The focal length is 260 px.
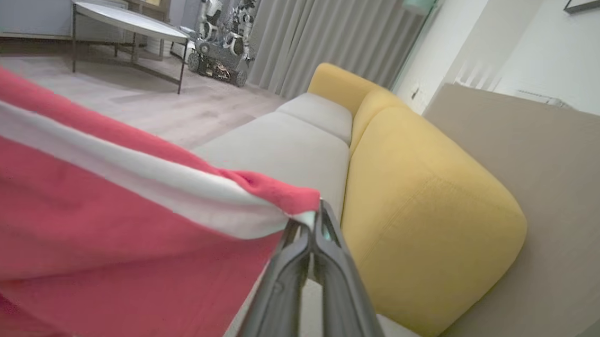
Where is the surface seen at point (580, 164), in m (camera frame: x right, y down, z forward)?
(0.583, -0.011, 0.504)

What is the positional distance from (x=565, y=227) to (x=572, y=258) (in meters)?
0.069

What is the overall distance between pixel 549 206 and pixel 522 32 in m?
1.449

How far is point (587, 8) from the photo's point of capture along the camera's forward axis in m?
1.023

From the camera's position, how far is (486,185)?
528 millimetres

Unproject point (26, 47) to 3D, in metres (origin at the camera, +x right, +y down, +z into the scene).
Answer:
(-2.108, -0.939, 2.025)

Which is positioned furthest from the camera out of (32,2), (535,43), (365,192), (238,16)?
(238,16)

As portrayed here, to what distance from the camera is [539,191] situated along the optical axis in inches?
22.66

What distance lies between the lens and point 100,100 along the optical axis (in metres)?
1.688

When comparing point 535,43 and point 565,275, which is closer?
point 565,275

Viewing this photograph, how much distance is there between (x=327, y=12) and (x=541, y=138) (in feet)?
10.972

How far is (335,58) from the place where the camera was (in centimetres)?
354.3

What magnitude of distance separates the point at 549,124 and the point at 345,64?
10.390 ft

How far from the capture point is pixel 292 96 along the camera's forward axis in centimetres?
382.5

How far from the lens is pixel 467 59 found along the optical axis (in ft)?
5.057

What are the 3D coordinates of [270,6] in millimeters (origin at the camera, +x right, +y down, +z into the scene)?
(-380, -2095, 3511)

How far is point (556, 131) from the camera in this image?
1.984ft

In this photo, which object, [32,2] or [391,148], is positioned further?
[32,2]

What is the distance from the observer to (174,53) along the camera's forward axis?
3398mm

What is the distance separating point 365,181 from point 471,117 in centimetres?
59.6

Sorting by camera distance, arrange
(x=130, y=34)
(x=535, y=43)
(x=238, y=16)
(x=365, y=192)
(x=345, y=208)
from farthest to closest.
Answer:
1. (x=238, y=16)
2. (x=130, y=34)
3. (x=535, y=43)
4. (x=345, y=208)
5. (x=365, y=192)

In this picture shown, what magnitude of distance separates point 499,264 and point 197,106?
7.391 feet

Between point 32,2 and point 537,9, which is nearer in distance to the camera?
point 537,9
